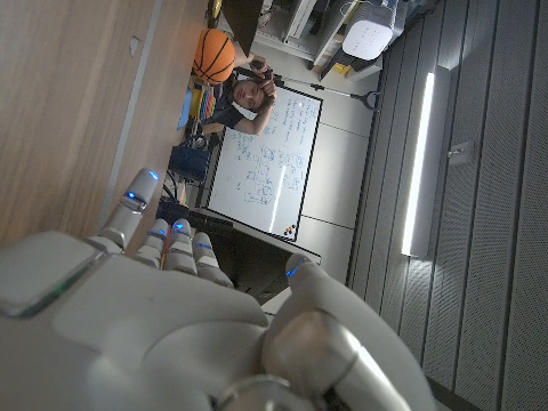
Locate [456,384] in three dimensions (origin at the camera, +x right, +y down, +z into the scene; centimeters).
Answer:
(93.7, 87.1, 147.4)

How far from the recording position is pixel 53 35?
119mm

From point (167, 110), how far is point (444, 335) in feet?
6.07

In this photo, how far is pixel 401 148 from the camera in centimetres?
232.6

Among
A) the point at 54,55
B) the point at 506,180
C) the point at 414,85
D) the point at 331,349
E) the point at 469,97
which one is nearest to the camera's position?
the point at 331,349

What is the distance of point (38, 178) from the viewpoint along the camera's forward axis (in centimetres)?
12.8

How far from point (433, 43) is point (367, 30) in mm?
659

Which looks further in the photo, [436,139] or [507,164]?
[436,139]

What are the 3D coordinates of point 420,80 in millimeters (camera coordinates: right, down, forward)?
(1176, -947, 2317)

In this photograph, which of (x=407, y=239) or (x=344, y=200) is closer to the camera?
(x=407, y=239)

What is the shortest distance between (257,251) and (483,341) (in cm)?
135.4

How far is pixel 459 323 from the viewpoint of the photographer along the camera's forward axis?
5.045ft

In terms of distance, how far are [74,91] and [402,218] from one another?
226.0cm

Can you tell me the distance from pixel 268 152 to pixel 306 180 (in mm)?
401

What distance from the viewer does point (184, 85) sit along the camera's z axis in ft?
1.57

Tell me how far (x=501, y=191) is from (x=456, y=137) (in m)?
0.48

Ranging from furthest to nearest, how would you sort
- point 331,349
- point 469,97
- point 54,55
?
point 469,97, point 54,55, point 331,349

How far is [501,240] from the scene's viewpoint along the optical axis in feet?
4.79

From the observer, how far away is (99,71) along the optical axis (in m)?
0.17

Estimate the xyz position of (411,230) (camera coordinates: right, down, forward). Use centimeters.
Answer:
(89.2, 15.4, 184.2)

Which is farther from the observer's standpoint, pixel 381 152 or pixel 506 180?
pixel 381 152

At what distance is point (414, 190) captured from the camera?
6.188 ft

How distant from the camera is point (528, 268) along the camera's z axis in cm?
132.5
